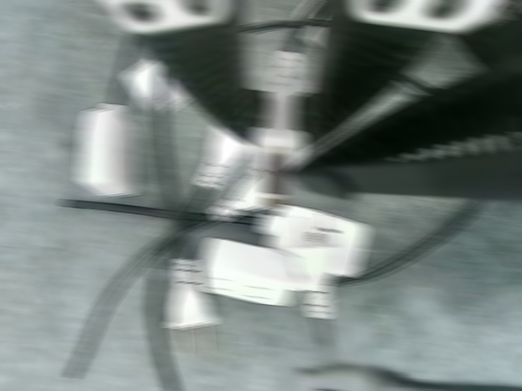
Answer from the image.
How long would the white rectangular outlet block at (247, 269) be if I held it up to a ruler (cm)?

5.2

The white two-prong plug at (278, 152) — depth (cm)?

12.4

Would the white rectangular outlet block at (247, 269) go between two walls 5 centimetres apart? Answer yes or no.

Yes.

